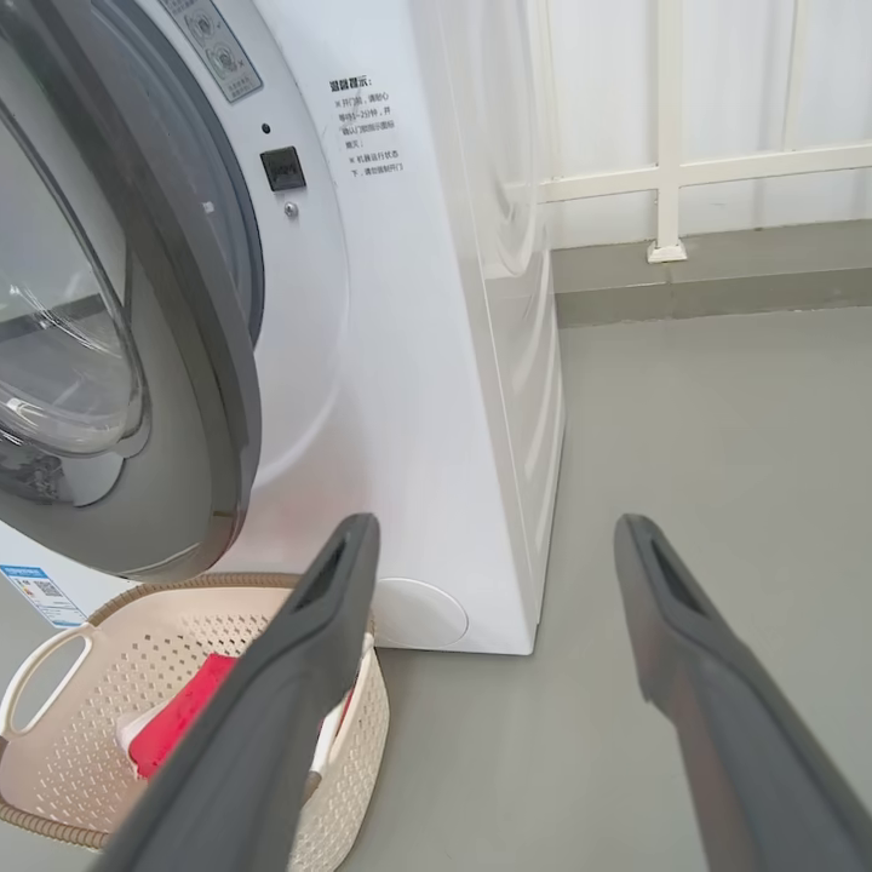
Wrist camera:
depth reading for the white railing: 1125mm
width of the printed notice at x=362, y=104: 32mm
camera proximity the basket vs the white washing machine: The white washing machine
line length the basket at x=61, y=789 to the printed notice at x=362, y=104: 593mm
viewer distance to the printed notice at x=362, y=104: 311mm
